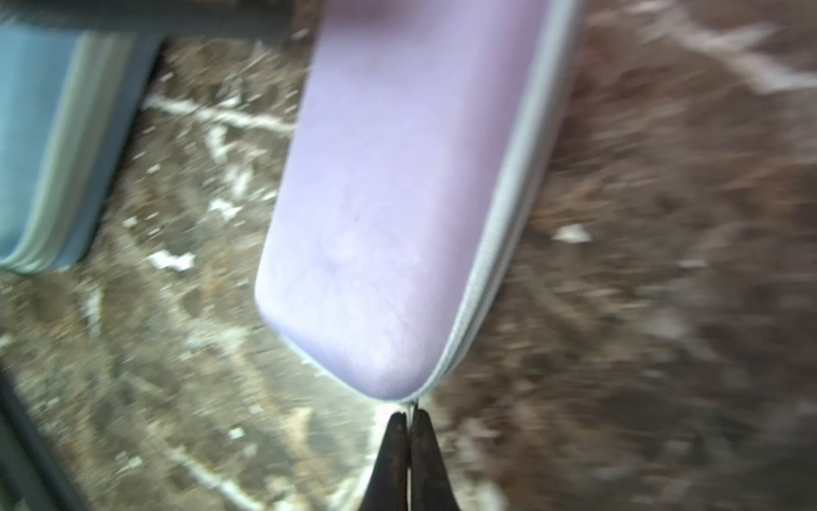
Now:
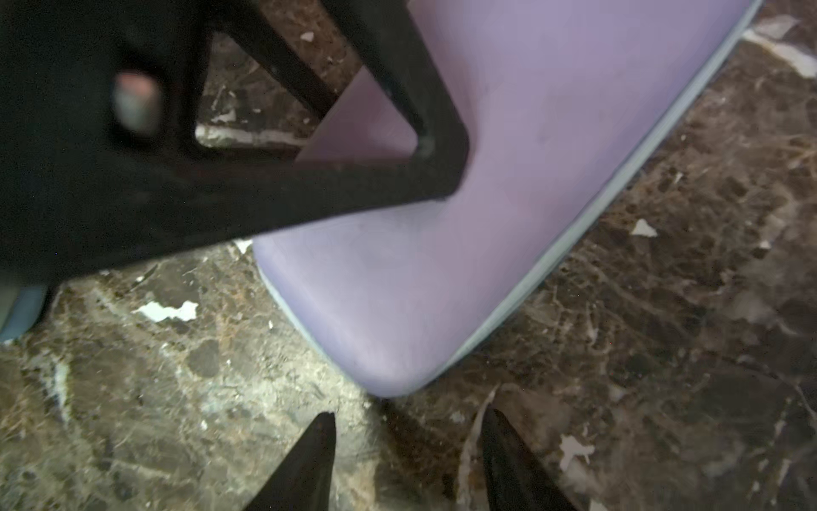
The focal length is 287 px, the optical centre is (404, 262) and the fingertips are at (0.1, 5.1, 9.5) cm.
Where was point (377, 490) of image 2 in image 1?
[309, 433]
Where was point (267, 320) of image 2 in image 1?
[242, 277]
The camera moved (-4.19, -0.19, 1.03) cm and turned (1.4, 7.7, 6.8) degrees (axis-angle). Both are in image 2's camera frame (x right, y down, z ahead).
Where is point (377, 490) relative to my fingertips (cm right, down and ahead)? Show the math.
Same point in image 1: (309, 433)
Lens distortion: small
Without the rotation = (309, 433) rotated by (-1.4, -7.7, -6.8) degrees = (285, 465)
Disparity in x = 285 − 377 = -92 px
Pixels from centre = 285 − 404 = -119 px
Depth = (focal length × move right − pixels from centre × move ahead) / disparity = (287 × (-4.19) − (-119) × 1.03) / (-92) = (-1202.53 − (-122.57)) / (-92) = -1079.96 / (-92) = 11.7 cm
Right of the camera ≈ -1.1 cm
Down from the camera ≈ 8.7 cm
From the fingertips = (right, down, depth) − fingertips = (-1.1, 8.7, 11.7) − (0.1, 5.1, 9.5) = (-1.2, 3.6, 2.2) cm
Between the fingers? no
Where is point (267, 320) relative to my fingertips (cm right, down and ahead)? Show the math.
Same point in image 1: (242, 277)
Lens distortion: small
Without the rotation = (242, 277) rotated by (-1.4, -7.7, -6.8) degrees = (190, 309)
Disparity in x = 190 − 267 = -77 px
Pixels from centre = 190 − 404 = -214 px
Depth = (focal length × move right − pixels from centre × move ahead) / disparity = (287 × (-4.19) − (-214) × 1.03) / (-77) = (-1202.53 − (-220.42)) / (-77) = -982.11 / (-77) = 12.8 cm
Right of the camera ≈ -6.1 cm
Down from the camera ≈ 2.4 cm
From the fingertips = (right, down, depth) − fingertips = (-6.1, 2.4, 12.8) − (0.1, 5.1, 9.5) = (-6.2, -2.7, 3.3) cm
Between the fingers? no
